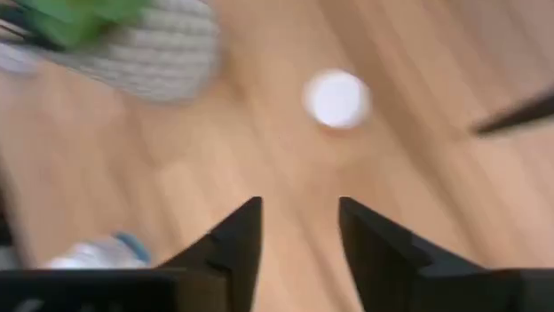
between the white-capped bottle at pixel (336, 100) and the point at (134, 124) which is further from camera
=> The point at (134, 124) is the more distant one.
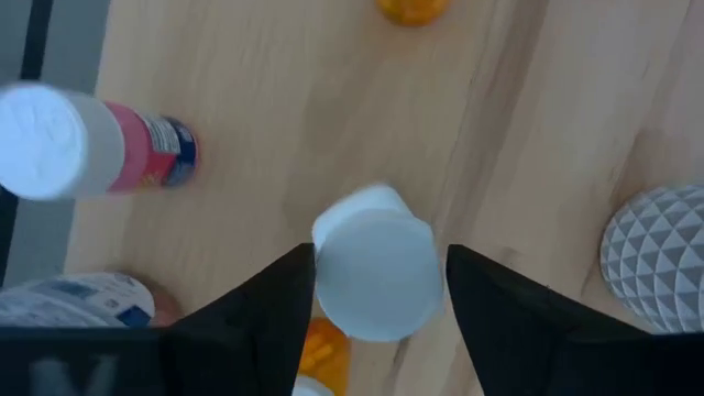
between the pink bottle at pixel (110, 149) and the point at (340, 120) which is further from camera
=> The point at (340, 120) is the more distant one.
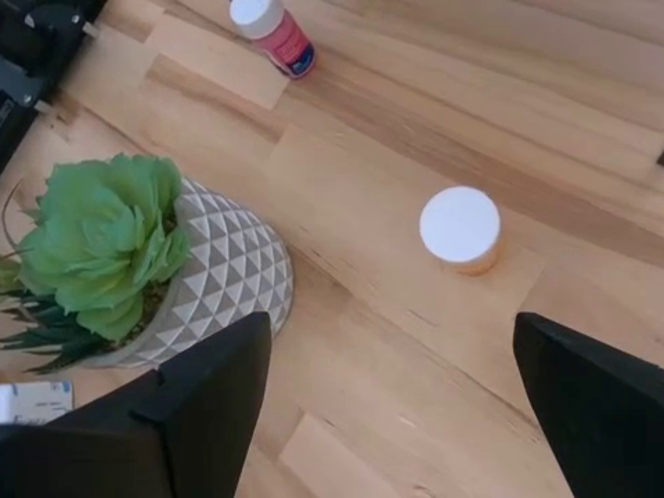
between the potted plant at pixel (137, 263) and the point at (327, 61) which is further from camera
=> The point at (327, 61) is the more distant one.
